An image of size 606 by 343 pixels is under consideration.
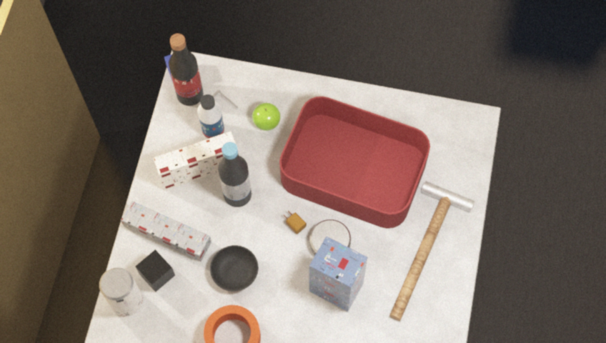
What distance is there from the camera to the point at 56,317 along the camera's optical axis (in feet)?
8.77

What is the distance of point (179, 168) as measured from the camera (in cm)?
208.3

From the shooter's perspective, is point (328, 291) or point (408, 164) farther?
point (408, 164)

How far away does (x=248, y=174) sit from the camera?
6.687 ft

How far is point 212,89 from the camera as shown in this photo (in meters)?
2.25

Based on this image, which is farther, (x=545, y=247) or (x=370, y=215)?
(x=545, y=247)

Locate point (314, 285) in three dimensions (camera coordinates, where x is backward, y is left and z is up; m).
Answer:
(-2.005, -0.022, -0.226)

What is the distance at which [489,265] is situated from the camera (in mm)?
2723

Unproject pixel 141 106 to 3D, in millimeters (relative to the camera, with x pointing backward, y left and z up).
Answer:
(-2921, 467, 189)

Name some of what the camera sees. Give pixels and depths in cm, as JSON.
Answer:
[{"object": "bottle", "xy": [234, 176], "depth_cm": 199.9}]

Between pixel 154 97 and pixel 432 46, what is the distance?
2.721 ft

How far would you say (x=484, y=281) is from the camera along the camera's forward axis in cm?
270.4

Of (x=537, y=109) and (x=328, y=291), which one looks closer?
(x=328, y=291)

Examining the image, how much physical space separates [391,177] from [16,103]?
833 millimetres

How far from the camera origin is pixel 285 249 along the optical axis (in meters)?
2.10

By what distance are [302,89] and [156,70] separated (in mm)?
847

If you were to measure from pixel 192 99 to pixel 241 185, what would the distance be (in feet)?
0.91

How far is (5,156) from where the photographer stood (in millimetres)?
2210
